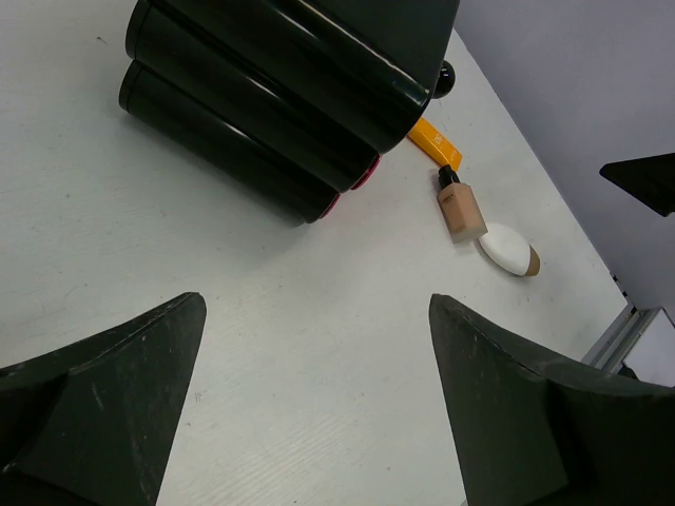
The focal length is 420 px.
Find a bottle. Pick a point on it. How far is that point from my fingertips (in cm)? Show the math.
Where the fingertips would meet: at (314, 303), depth ≈ 14.9 cm
Bottle: at (458, 202), depth ≈ 49.6 cm
Ahead = object depth - fingertip depth = 49.6 - 14.9 = 34.7 cm
Right of the fingertips ≈ 16.0 cm
Down from the fingertips ≈ -8.2 cm
Distance = √(ahead² + right² + down²) = √(34.7² + 16.0² + (-8.2)²) = 39.1 cm
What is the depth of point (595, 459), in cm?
5.8
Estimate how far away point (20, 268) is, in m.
0.279
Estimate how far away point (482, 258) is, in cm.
52.2
